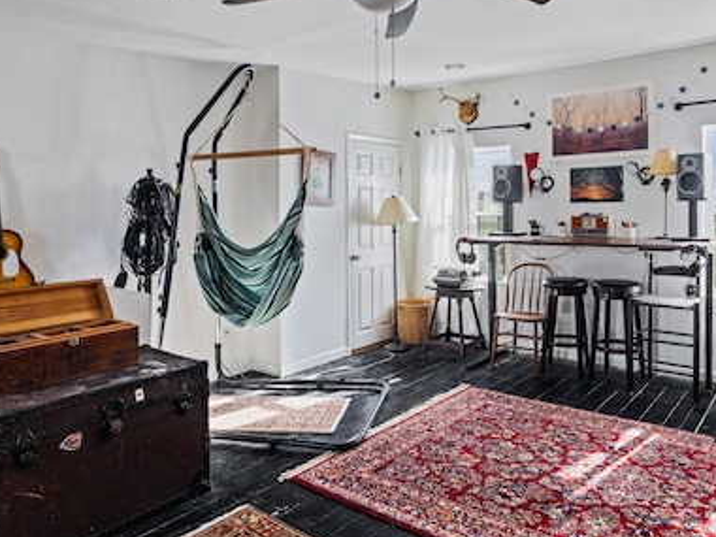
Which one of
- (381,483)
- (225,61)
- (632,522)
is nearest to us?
(632,522)

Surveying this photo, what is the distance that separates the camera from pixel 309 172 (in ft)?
14.5

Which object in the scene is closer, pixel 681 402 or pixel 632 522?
pixel 632 522

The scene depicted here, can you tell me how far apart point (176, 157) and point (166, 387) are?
2257 millimetres

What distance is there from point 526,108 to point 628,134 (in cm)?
97

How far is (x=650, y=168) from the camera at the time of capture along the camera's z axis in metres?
4.33

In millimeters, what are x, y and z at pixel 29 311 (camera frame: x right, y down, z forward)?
(-1541, 192, 3021)

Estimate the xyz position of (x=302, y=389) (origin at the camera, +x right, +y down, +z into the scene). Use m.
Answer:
(-0.39, 0.88, 4.53)

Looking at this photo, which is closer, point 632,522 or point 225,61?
point 632,522

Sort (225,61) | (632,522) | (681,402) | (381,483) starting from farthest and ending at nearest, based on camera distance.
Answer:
(225,61)
(681,402)
(381,483)
(632,522)

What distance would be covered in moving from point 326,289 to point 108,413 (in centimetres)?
272

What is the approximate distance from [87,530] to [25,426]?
532 mm

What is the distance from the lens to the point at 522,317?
15.3 ft

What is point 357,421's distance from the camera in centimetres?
383

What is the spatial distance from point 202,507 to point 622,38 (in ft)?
12.5

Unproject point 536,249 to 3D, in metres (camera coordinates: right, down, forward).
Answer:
(1.60, -0.17, 5.14)

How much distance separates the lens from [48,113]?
155 inches

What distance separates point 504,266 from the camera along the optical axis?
17.8 feet

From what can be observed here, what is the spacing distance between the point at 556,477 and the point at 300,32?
2.99m

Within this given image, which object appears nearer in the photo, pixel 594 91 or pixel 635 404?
pixel 635 404

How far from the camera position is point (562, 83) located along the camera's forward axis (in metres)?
4.84

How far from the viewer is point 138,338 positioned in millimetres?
3192

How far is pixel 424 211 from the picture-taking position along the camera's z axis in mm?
5789
